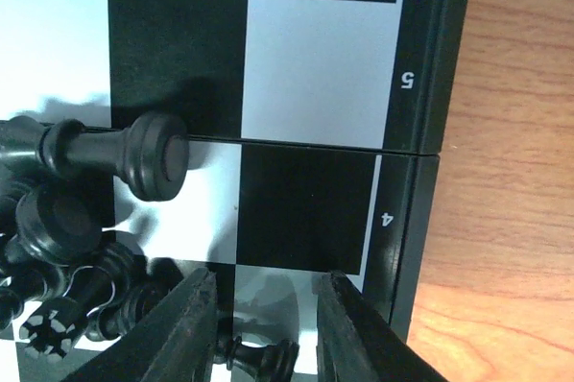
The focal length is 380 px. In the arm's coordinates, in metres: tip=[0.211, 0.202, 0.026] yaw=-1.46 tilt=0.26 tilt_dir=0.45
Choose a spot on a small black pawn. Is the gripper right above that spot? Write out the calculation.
Small black pawn: at (262, 356)
Spot straight below the gripper: (272, 282)
Gap right in the picture ≈ -0.002 m
Gap up in the picture ≈ -0.018 m
Picture right, in the arm's axes = (cos(yaw), sin(yaw)) = (cos(-1.46), sin(-1.46)) = (0.111, -0.994)
Picture up, in the arm's axes = (-sin(yaw), cos(yaw)) = (0.994, 0.111)
Move = gap right × picture right + gap up × picture up = -0.002 × (0.111, -0.994) + (-0.018) × (0.994, 0.111) = (-0.018, 0.000) m
New position = tip + move = (0.211, 0.202) + (-0.018, 0.000) = (0.193, 0.202) m
Length of the move = √((-0.018)² + 0.000²) = 0.018 m
Lined up (within 0.02 m)? 0.018 < 0.02, so yes
